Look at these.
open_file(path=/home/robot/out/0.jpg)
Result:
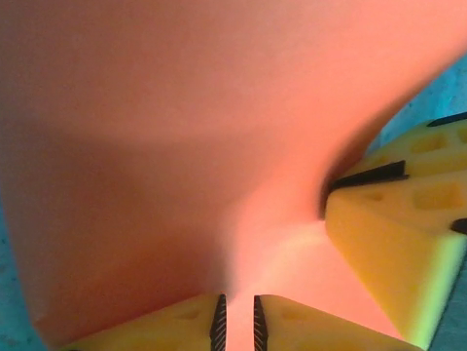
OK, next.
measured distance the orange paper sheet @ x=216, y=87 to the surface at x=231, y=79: 0.4 centimeters
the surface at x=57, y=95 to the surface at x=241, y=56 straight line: 4.0 centimeters
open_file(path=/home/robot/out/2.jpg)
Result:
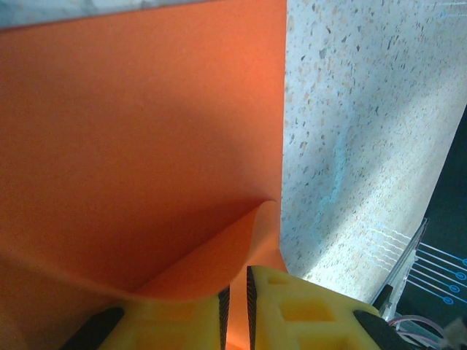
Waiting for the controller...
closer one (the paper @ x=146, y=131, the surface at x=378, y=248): The paper @ x=146, y=131
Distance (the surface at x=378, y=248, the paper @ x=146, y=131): 29.9 centimeters
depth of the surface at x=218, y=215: 8.7 centimeters
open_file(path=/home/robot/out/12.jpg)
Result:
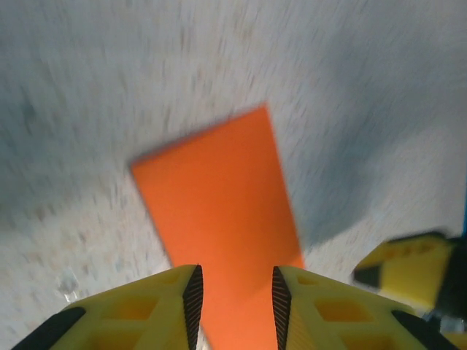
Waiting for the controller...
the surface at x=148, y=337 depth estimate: 5.4 centimeters
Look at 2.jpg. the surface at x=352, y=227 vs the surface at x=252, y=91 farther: The surface at x=352, y=227
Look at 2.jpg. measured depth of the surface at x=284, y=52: 8.0 centimeters
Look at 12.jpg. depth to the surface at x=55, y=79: 10.7 centimeters
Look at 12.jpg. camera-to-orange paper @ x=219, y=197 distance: 16.3 centimeters
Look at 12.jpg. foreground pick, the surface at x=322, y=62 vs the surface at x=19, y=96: The surface at x=19, y=96
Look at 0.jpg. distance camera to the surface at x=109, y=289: 7.5 centimeters
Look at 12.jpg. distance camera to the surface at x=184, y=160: 14.6 centimeters
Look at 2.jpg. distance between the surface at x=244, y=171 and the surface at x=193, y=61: 3.6 centimeters
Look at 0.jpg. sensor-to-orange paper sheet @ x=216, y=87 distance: 8.1 centimeters
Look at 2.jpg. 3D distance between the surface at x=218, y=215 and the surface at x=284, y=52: 5.2 centimeters
